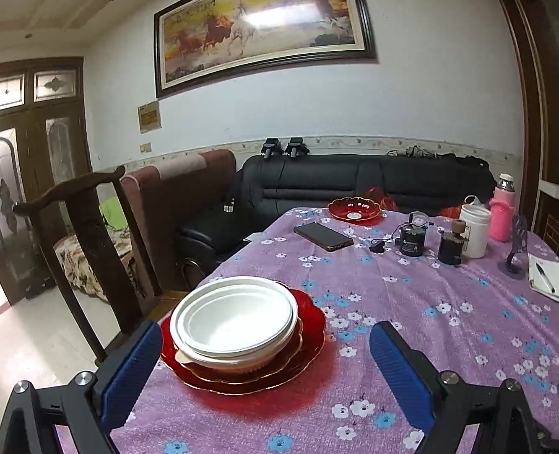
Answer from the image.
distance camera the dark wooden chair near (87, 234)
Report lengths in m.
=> 0.613 m.
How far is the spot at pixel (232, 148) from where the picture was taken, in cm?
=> 202.7 cm.
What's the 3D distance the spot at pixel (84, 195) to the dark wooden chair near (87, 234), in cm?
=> 12.2 cm.
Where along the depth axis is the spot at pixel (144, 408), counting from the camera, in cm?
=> 20.2 cm.
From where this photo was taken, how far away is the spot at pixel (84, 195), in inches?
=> 24.2 in.
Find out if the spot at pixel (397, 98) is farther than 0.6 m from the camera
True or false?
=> True.
